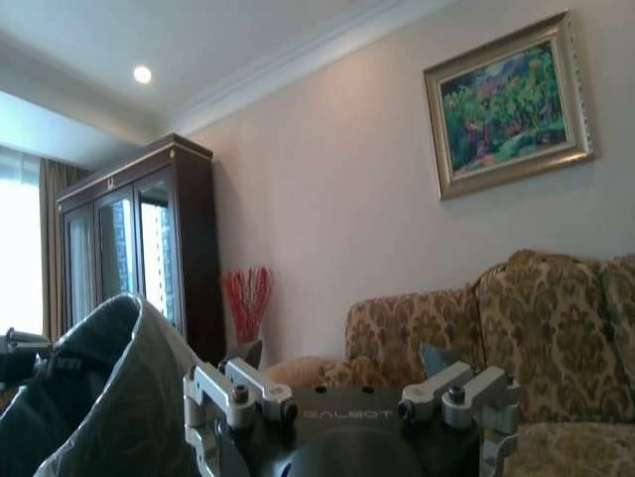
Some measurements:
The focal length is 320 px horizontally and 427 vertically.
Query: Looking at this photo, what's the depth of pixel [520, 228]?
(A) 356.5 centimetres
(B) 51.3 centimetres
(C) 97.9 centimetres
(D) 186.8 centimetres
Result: (D) 186.8 centimetres
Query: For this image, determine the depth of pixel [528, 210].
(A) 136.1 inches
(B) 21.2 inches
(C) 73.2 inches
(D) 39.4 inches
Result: (C) 73.2 inches
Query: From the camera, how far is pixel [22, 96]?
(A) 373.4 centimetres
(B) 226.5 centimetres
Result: (B) 226.5 centimetres
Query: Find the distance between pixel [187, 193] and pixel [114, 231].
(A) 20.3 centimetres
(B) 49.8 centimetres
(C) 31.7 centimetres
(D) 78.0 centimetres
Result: (D) 78.0 centimetres
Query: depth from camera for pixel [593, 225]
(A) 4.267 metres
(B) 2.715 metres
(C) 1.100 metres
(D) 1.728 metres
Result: (D) 1.728 metres
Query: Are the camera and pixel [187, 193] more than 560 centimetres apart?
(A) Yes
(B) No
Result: (B) No
